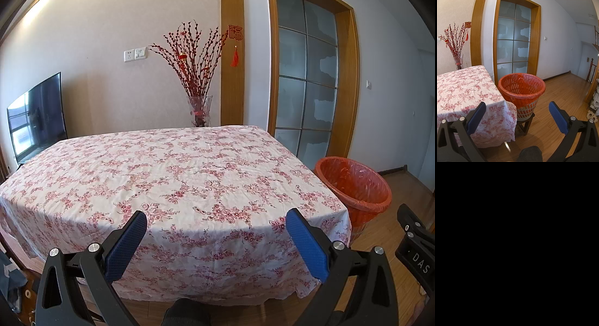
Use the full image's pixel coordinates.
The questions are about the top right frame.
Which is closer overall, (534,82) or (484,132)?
(484,132)

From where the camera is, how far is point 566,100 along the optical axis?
1.434m

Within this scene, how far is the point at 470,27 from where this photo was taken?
0.430 meters

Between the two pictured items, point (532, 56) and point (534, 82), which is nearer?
point (534, 82)

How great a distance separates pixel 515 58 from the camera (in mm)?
1749

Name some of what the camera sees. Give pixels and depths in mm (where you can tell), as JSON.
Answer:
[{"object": "red bag", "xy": [521, 86], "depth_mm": 614}, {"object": "glass door", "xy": [513, 50]}]

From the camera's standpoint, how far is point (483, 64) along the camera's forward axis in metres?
1.130

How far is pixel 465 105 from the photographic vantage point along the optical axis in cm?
23.5

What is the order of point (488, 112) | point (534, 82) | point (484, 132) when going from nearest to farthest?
point (488, 112)
point (484, 132)
point (534, 82)

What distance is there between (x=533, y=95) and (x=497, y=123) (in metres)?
0.222

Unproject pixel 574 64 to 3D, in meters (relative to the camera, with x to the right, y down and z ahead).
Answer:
(3.150, -0.911, 3.393)

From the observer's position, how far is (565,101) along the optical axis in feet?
4.597

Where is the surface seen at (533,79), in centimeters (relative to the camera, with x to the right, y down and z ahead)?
(11.3, -1.4, 55.6)

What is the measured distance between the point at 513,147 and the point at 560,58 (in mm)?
2775

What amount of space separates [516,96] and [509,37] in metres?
1.508

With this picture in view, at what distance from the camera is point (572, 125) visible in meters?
0.054

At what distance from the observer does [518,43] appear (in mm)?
1618

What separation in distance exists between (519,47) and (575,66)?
4.117 metres
